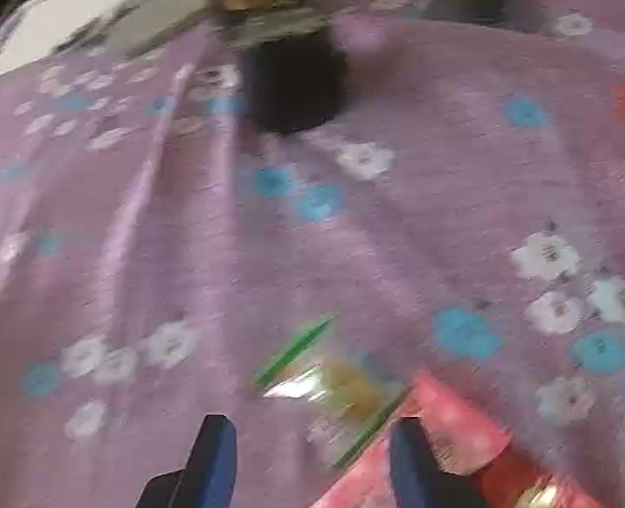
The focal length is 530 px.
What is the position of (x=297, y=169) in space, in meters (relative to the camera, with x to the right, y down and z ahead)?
(-0.008, -0.045, 0.283)

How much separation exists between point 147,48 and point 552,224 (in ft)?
1.189

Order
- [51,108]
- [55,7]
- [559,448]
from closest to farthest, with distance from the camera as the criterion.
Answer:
[559,448] < [51,108] < [55,7]

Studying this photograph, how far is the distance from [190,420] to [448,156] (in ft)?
0.578

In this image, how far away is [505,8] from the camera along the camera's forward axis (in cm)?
32.2

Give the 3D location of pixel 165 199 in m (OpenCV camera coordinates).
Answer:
(-0.083, -0.031, 0.295)

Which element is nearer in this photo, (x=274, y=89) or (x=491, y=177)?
(x=491, y=177)

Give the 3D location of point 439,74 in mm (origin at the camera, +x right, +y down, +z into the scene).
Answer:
(74, -105, 295)

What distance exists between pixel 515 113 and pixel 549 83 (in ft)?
0.108

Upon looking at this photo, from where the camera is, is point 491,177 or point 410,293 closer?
point 410,293

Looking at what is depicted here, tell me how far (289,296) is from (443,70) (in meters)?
0.164

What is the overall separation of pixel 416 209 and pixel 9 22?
67.5 centimetres

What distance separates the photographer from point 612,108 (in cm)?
24.6

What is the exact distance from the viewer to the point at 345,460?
0.192 metres

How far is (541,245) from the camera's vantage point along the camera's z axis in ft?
0.725

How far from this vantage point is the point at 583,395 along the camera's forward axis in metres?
0.180

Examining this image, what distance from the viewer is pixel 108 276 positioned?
27.6 centimetres

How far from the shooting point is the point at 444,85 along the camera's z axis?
28.9 cm

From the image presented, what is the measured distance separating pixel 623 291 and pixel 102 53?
464 millimetres

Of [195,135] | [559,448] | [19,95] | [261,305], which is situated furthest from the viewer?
[19,95]

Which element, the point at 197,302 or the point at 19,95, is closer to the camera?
the point at 197,302

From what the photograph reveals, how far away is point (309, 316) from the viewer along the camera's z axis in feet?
0.760

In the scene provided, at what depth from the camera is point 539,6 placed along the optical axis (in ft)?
1.034
